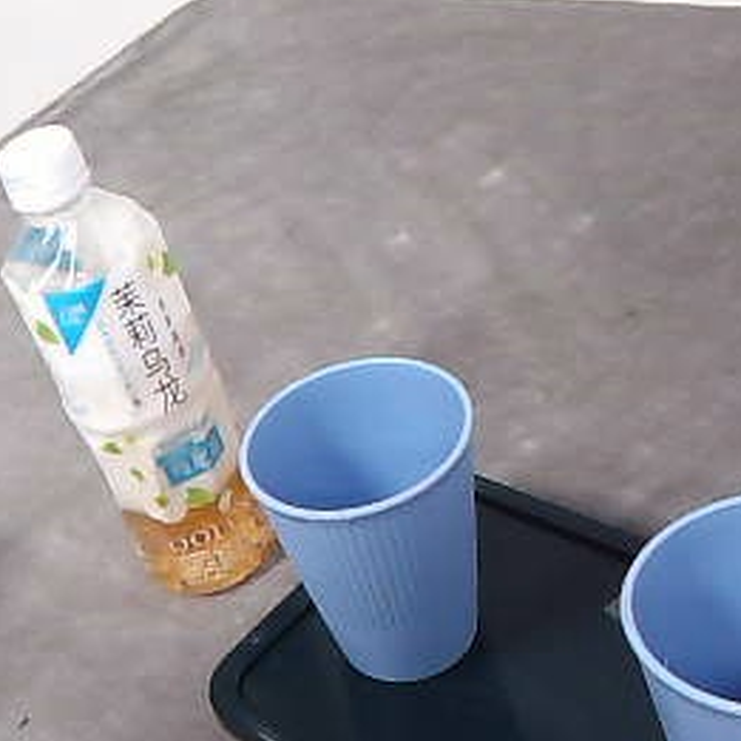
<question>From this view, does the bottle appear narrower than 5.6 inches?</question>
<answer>yes</answer>
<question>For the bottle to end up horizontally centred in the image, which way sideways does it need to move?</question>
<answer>right</answer>
